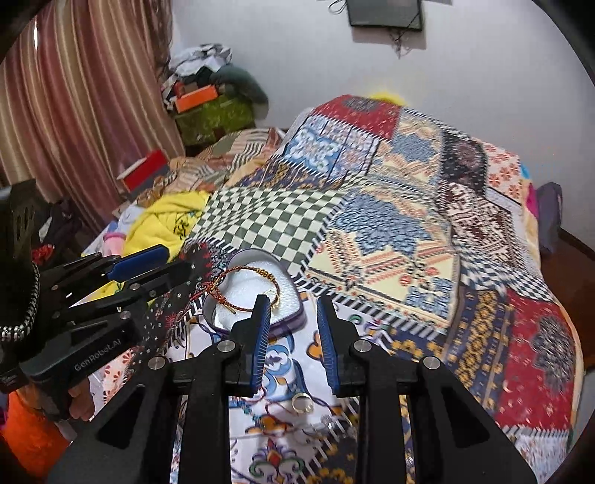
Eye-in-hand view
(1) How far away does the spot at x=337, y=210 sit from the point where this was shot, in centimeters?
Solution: Around 29.3 centimeters.
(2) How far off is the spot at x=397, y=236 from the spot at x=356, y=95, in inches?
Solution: They're about 51.3 inches apart.
